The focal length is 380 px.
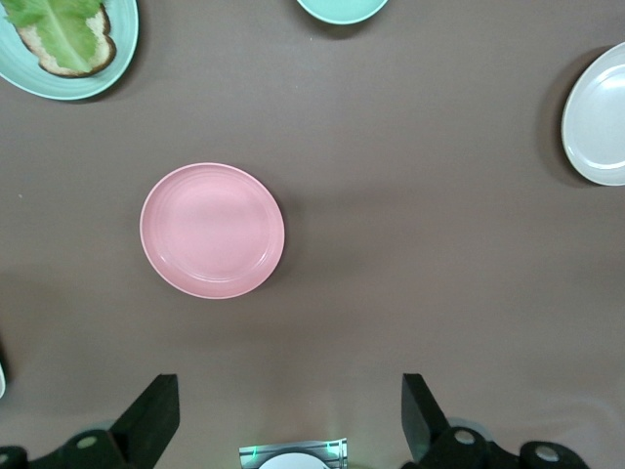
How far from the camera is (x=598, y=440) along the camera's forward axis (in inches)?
28.93

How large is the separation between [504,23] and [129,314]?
0.675 meters

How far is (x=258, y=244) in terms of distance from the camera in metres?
0.557

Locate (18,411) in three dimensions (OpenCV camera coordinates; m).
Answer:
(-0.489, 0.285, 0.618)

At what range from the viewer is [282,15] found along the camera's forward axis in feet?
1.554

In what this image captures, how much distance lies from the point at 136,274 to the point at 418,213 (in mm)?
431

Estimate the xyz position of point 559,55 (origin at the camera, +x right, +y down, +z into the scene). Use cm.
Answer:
(33.2, -25.0, 51.1)

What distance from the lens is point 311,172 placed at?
0.536 metres

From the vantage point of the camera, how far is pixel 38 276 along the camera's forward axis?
0.552 m

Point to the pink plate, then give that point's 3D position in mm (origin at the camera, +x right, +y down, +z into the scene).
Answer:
[213,231], at (-148, -11, 549)

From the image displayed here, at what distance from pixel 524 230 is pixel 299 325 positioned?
0.385m

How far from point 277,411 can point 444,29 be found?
2.112 feet

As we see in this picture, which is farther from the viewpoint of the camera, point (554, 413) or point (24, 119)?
point (554, 413)

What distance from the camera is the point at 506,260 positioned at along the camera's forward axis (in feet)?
1.972

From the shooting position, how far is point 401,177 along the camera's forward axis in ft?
1.796

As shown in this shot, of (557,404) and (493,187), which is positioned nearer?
(493,187)

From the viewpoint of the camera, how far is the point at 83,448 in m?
0.100

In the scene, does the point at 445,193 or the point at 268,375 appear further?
the point at 268,375
